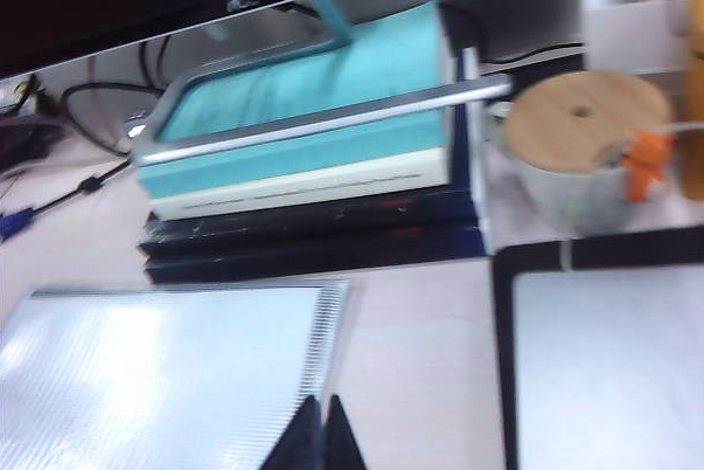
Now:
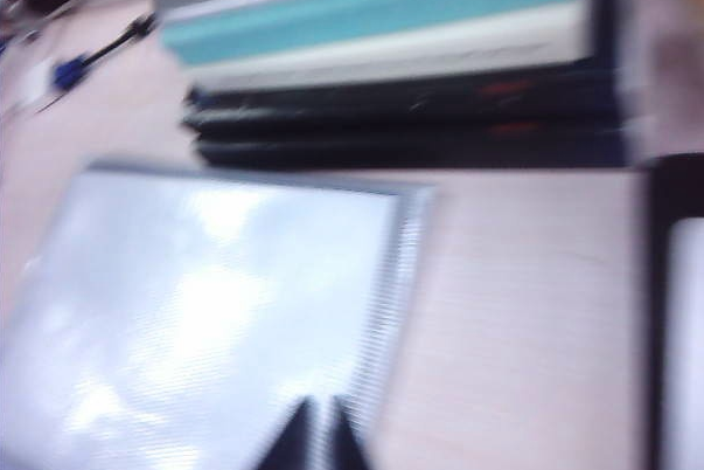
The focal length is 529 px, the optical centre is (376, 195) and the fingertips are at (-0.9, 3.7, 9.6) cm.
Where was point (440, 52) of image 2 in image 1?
[351, 181]
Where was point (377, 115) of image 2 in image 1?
[305, 226]
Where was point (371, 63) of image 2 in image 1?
[302, 191]
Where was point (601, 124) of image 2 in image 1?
[463, 224]
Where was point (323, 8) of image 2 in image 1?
[272, 151]
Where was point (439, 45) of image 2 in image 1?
[352, 175]
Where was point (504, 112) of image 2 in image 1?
[397, 220]
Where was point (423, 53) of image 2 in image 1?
[339, 182]
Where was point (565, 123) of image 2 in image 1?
[440, 225]
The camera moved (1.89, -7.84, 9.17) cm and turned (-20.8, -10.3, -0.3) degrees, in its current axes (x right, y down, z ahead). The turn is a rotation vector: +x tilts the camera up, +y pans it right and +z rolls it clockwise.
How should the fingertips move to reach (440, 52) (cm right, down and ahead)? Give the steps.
In image 1: (351, 181)
Lens distortion: small
Corrected for the turn = (351, 181) rotated by (20.8, 10.3, 0.3) degrees = (450, -24)
Disparity in y = -24 - 52 = -76 px
Pixels from centre = -24 - 195 = -219 px
Depth = (focal length · move down - pixels from centre · move ahead) / disparity = (529 · (-7.84) - (-219) · 9.17) / (-76) = (-4147.36 - (-2008.23)) / (-76) = -2139.13 / (-76) = 28.1 cm
Right of the camera = (x - centre x) · depth / focal length = (440 - 376) · 28.1 / 529 = 3.4 cm
Down from the camera = (y - centre y) · depth / focal length = (52 - 195) · 28.1 / 529 = -7.6 cm
From the fingertips = (right, down, depth) - fingertips = (3.4, -7.6, 28.1) - (-0.9, 3.7, 9.6) = (4.3, -11.3, 18.5) cm
Would the fingertips close on that exact spot? no
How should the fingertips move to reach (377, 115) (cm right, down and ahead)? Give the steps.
In image 1: (305, 226)
Lens distortion: small
Corrected for the turn = (305, 226) rotated by (20.8, 10.3, 0.3) degrees = (401, 29)
Disparity in y = 29 - 115 = -86 px
Pixels from centre = 29 - 195 = -166 px
Depth = (focal length · move down - pixels from centre · move ahead) / disparity = (529 · (-7.84) - (-166) · 9.17) / (-86) = (-4147.36 - (-1522.22)) / (-86) = -2625.14 / (-86) = 30.5 cm
Right of the camera = (x - centre x) · depth / focal length = (377 - 376) · 30.5 / 529 = 0.1 cm
Down from the camera = (y - centre y) · depth / focal length = (115 - 195) · 30.5 / 529 = -4.6 cm
From the fingertips = (right, down, depth) - fingertips = (0.1, -4.6, 30.5) - (-0.9, 3.7, 9.6) = (1.0, -8.3, 20.9) cm
Would the fingertips close on that exact spot? no
